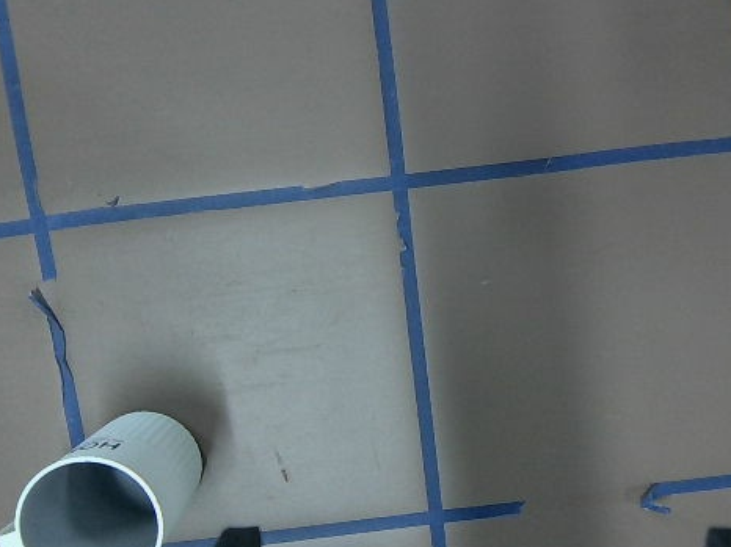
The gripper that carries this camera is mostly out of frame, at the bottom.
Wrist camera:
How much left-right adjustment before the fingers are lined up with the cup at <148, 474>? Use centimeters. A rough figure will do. Should be 17 cm left.
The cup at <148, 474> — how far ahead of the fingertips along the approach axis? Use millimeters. I'd say 246 mm.
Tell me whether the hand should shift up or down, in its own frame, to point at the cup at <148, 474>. It's down.
